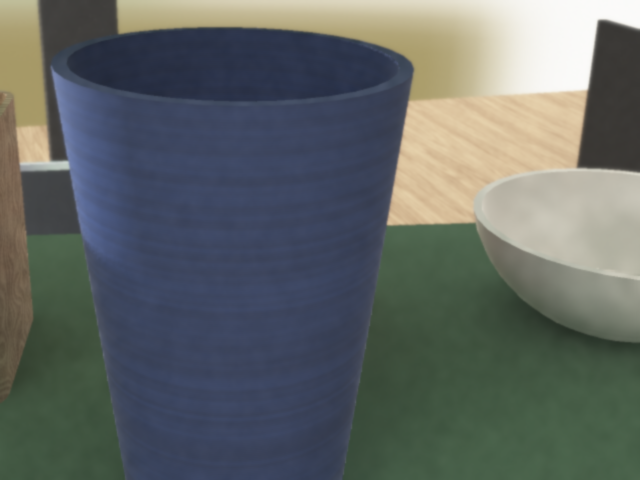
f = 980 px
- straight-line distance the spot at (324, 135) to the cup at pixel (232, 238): 1.0 in
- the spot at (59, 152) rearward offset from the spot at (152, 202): 112.4 in
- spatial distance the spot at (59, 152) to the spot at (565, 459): 115.3 in
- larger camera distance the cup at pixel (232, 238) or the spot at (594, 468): The spot at (594, 468)
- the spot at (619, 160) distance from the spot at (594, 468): 156.5 in
